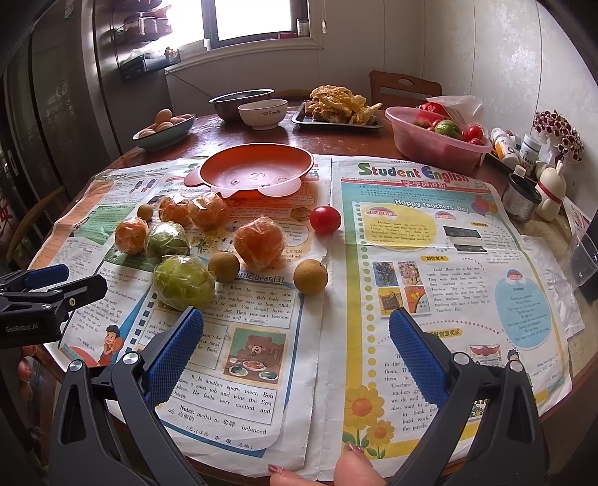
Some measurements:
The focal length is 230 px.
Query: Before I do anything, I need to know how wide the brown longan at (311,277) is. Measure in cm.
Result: Maybe 2.5 centimeters.
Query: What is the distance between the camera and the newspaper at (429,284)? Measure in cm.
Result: The camera is 17.1 centimeters from the newspaper at (429,284).
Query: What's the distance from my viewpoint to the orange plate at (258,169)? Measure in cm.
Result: Approximately 31.1 centimeters.
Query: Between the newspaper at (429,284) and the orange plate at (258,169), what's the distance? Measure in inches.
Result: About 10.3 inches apart.
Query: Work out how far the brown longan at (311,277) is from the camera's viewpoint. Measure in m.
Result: The depth is 0.161 meters.
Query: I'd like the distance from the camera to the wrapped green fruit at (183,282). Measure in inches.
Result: That's 5.7 inches.
